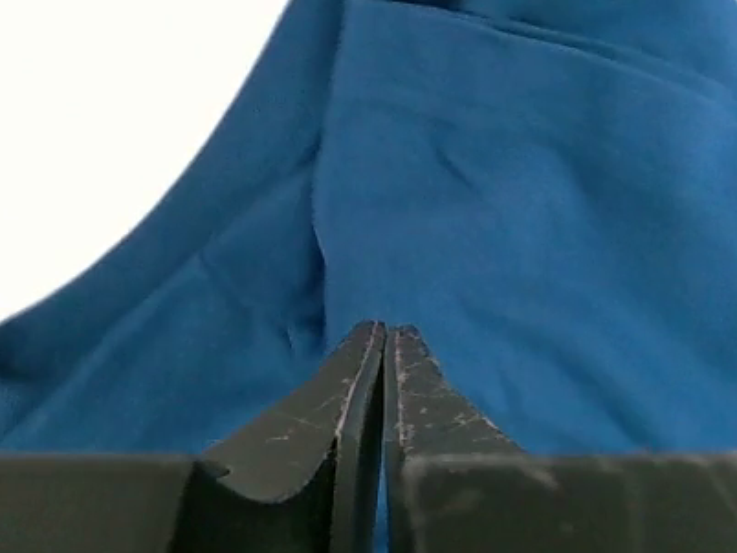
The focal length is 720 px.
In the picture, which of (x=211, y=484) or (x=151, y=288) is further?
(x=151, y=288)

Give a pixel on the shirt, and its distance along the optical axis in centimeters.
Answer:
(591, 211), 19.9 centimeters

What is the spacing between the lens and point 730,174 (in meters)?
0.192

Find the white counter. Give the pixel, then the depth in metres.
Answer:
(41,48), 0.193 metres

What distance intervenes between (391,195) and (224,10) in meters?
0.066

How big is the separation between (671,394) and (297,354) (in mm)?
109

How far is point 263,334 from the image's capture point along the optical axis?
0.666 ft

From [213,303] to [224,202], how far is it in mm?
28

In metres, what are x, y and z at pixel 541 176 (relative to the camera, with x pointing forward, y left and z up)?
(0.197, -0.048, 0.028)

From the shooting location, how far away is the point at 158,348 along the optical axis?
0.204 m

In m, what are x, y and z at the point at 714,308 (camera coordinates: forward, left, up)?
(0.199, -0.099, -0.009)

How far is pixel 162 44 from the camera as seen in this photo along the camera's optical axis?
19.2 cm

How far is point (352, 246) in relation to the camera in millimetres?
196

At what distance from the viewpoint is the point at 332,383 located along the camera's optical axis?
107 mm

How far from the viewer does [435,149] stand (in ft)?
0.645

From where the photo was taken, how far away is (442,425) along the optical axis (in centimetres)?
8.9

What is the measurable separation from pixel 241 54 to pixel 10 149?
0.068 m
